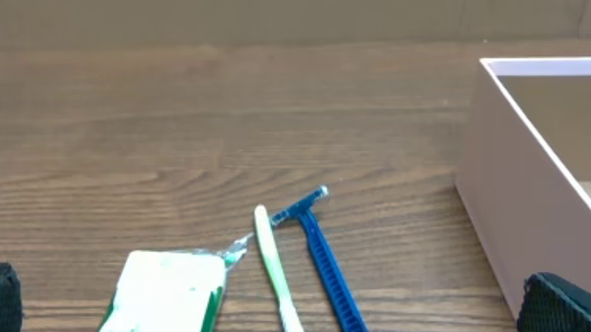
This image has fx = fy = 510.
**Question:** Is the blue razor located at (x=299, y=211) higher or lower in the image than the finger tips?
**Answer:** Higher

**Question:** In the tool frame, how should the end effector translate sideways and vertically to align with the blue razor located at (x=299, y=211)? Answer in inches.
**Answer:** 0.7 inches to the right; 5.6 inches down

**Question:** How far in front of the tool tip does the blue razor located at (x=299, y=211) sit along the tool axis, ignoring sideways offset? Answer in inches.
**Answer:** About 8.4 inches

